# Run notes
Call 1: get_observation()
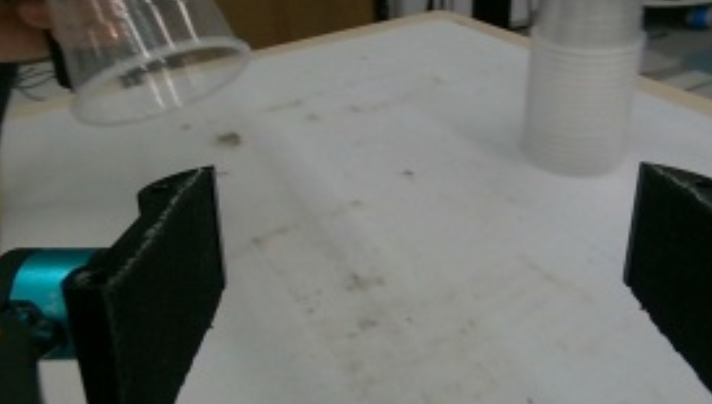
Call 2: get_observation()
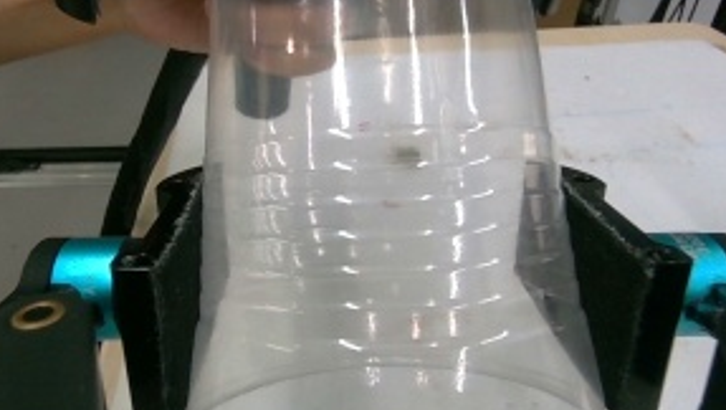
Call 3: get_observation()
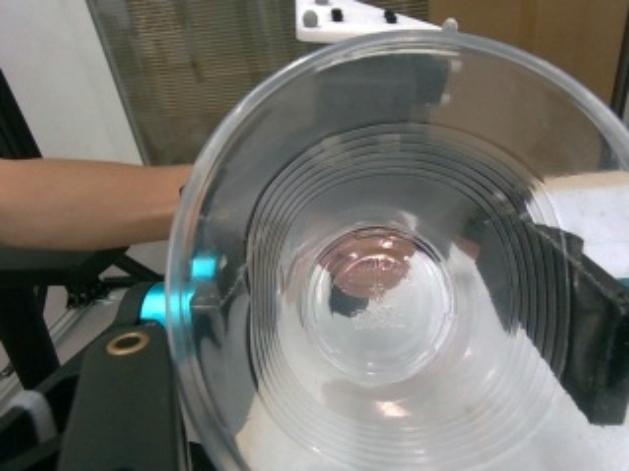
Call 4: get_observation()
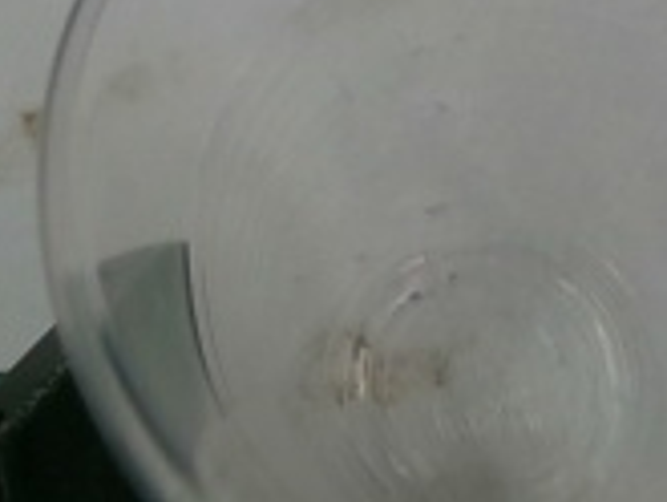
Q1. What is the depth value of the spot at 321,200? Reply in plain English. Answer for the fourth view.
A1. Roughly 15.4cm.

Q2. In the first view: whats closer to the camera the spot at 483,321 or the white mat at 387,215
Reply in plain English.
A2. The spot at 483,321, it seems.

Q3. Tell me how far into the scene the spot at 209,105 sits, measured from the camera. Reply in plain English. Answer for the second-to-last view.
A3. It's roughly 193.9cm from the lens.

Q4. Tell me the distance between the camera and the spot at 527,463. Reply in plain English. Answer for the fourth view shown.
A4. 13.7cm, roughly.

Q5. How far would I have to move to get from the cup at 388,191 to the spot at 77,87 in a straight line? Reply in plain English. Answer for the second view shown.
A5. It's about 233.8cm.

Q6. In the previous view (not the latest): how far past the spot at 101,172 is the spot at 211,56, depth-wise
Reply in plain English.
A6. My estimate is 143.7cm.

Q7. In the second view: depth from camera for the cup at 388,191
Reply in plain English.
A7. Looks like 7.9cm.

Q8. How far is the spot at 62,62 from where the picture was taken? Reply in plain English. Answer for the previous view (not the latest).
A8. That's 179.4cm.

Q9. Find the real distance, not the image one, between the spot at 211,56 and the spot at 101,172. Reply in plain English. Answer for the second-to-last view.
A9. That's roughly 161.4cm.

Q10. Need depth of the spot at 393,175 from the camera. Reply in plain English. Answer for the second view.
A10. 7.9cm, roughly.

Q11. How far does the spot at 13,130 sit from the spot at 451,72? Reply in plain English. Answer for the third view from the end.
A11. It's about 214.4cm.

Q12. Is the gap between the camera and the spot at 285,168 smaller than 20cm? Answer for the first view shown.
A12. no

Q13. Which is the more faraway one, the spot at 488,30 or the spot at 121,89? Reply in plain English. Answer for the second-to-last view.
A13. The farther one is the spot at 121,89.

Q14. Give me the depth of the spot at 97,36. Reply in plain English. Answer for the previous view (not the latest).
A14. That's 175.6cm.

